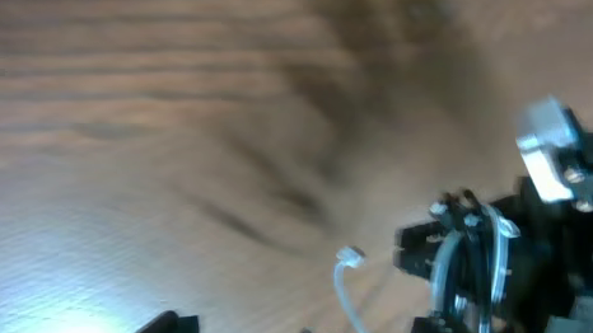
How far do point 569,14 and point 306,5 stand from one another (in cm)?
54.7

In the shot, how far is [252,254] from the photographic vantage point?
29.4cm

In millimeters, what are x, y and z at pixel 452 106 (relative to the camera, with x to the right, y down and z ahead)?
(169, -65, 448)

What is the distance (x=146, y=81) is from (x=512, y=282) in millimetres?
236

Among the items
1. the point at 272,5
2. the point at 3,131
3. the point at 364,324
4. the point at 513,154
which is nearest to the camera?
the point at 3,131

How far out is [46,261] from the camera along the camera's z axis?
215 millimetres

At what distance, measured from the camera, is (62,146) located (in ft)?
0.719

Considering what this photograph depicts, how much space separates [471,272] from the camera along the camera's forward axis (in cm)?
20.9

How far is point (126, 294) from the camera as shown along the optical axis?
9.45 inches

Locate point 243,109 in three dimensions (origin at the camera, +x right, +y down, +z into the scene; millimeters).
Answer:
(-36, -38, 286)

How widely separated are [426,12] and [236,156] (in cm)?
25.9

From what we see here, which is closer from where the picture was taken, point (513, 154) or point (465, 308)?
point (465, 308)

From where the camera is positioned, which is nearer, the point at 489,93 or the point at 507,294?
the point at 507,294

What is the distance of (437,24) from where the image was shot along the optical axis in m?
0.424

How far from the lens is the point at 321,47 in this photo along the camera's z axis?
32.8 cm

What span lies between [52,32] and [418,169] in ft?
1.061

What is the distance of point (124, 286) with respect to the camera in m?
0.239

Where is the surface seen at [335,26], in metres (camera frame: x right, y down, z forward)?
(0.031, -0.112, 0.336)

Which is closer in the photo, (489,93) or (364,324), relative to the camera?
(364,324)

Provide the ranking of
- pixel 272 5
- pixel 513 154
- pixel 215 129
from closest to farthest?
pixel 215 129, pixel 272 5, pixel 513 154

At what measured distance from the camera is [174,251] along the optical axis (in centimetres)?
25.8

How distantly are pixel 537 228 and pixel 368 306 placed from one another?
0.195m

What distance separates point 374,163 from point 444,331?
298mm
